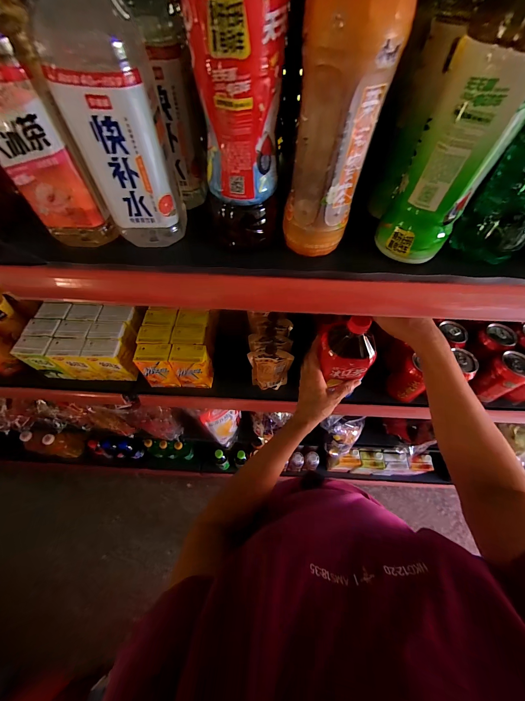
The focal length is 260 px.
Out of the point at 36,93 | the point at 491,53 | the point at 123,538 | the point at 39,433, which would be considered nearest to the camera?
the point at 491,53

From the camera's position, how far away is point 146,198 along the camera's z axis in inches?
9.41

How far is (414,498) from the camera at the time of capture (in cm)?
130.4

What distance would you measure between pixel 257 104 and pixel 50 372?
639mm

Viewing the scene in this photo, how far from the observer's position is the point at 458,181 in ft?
0.671

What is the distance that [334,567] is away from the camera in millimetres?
244

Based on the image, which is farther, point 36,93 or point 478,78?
point 36,93

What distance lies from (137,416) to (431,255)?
2.533 feet

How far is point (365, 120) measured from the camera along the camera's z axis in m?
0.185

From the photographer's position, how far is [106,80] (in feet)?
0.575

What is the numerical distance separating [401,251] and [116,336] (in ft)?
1.632

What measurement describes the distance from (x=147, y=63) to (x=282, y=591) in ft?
1.402

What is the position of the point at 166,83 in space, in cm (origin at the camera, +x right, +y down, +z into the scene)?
(-8.4, -23.3, 22.9)

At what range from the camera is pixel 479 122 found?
175 millimetres

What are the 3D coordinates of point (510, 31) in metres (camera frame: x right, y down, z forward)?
(0.145, -0.186, 0.153)

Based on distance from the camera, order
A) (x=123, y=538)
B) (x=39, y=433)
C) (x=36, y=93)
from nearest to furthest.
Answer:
(x=36, y=93) < (x=39, y=433) < (x=123, y=538)

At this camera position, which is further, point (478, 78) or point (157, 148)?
point (157, 148)

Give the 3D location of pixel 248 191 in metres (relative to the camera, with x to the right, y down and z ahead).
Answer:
(-0.012, -0.136, 0.223)

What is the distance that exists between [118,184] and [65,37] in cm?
8.2

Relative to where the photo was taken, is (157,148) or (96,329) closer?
(157,148)

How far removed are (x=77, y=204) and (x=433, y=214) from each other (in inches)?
12.77

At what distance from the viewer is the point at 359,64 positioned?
157 millimetres

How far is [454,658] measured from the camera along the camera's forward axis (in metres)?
0.166
